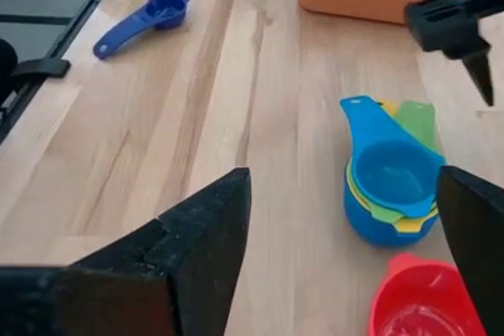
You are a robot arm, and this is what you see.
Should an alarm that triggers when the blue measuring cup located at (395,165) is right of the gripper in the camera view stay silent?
no
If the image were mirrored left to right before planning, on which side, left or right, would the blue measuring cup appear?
left
